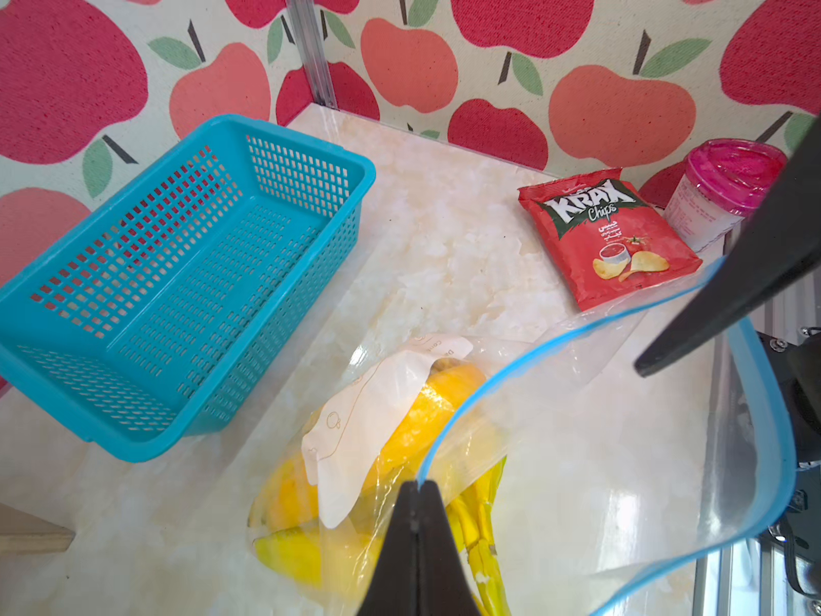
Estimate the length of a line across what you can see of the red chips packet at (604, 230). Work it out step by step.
True size ~ 14.3 cm
Edges: (553, 260), (649, 206)
Size in the image = sqrt((649 - 553)**2 + (260 - 206)**2) = 110 px
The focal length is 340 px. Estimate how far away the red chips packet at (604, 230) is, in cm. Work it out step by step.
Depth = focal length * true size / size in the image = 340 * 14.3 / 110 = 44.2 cm
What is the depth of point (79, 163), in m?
0.420
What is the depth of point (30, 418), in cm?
38.2
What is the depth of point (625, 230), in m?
0.436
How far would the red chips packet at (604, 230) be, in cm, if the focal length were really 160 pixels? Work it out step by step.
Depth = focal length * true size / size in the image = 160 * 14.3 / 110 = 20.8 cm
